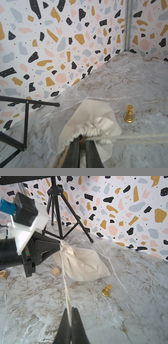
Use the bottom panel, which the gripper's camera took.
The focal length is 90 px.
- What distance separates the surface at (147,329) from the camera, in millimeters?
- Around 364 millimeters
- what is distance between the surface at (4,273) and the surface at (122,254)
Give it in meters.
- Around 0.620 meters
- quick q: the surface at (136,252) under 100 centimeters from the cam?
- Yes
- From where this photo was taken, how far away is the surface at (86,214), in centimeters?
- Around 59.4 centimeters
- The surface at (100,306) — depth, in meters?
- Around 0.390 meters
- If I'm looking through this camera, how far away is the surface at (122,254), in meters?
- Around 0.561 meters
